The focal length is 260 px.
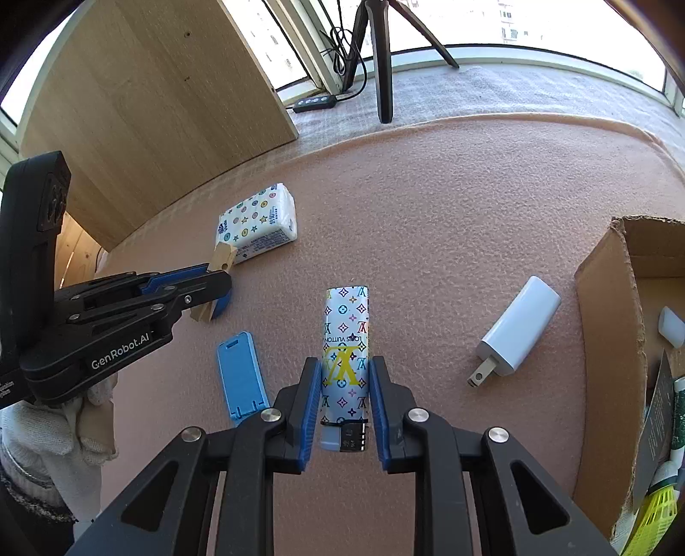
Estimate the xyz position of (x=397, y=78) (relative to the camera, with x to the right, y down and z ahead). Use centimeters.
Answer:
(7.8, -32.2, 28.3)

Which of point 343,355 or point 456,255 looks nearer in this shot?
point 343,355

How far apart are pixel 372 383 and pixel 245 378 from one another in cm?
11.8

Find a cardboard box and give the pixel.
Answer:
(617, 342)

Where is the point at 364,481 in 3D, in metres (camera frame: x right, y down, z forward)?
(0.013, 0.113, 0.133)

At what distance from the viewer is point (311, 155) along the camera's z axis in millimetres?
252

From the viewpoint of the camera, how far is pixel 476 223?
0.166m

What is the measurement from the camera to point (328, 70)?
0.269 meters

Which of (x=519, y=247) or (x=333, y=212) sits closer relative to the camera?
(x=519, y=247)

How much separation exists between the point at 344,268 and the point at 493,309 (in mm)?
106

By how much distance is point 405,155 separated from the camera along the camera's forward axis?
0.211 meters

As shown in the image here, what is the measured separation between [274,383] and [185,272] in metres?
0.101

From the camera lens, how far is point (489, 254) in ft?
0.511

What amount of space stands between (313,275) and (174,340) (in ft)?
0.557

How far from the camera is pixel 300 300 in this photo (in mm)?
194

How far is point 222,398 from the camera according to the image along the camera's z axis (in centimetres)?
18.8

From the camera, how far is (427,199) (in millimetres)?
187

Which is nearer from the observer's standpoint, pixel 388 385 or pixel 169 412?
pixel 388 385
